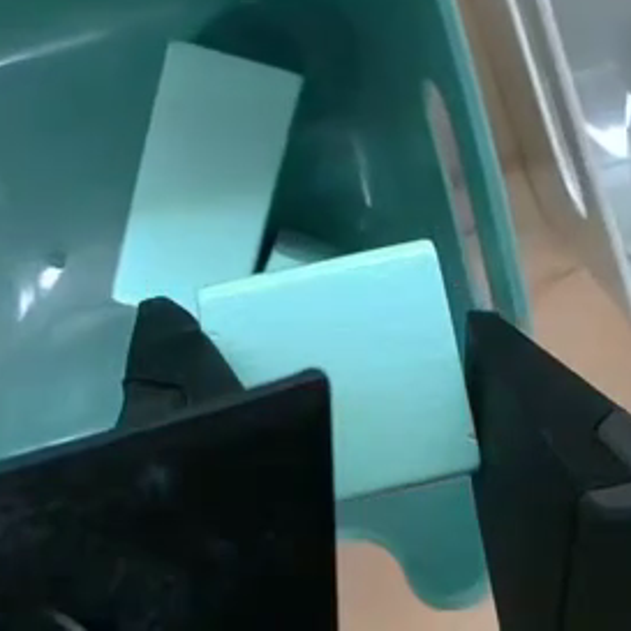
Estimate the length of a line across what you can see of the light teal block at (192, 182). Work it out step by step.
Actual span ≈ 2.8 cm
Edge pixels: (140, 169), (268, 201)
Span in pixels = sqrt((268 - 140)^2 + (201 - 169)^2) = 132 px
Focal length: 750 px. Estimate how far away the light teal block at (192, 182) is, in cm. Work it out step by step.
Depth = focal length * actual span / span in pixels = 750 * 2.8 / 132 = 15.9 cm
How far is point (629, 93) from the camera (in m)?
0.19
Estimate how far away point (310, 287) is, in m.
0.09
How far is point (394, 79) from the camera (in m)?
0.16
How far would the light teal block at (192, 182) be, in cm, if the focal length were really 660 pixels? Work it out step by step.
Depth = focal length * actual span / span in pixels = 660 * 2.8 / 132 = 14.0 cm
